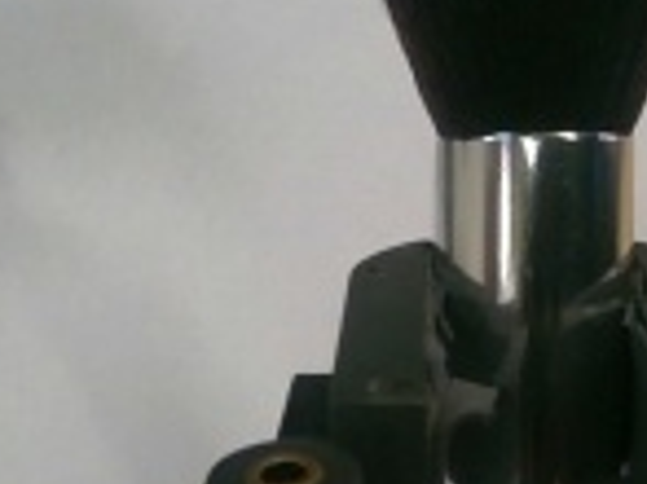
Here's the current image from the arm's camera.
Q1. Pick the farther one: point (600, 314) or point (125, 411).
A1. point (125, 411)

Q2. Check whether the distance from the camera to point (28, 429) is below 40 cm. Write 1 for yes and 0 for no.
A2. 1

Q3. Point (28, 429) from point (600, 314), distance, in centimetres?
A3. 20.1 cm

Q4. How distant is point (358, 169) from point (627, 415), in centimetres?
A4. 21.8 cm

Q5. Camera distance of point (627, 415), in centimetres?
A5. 8.8 cm

